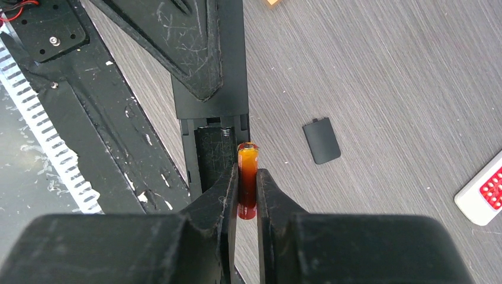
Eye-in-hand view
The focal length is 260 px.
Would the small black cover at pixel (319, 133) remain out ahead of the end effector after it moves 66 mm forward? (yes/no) yes
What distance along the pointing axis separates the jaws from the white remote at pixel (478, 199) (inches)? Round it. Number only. 3
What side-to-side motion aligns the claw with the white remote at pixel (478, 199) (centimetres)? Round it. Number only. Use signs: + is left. -32
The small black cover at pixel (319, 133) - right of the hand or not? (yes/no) yes
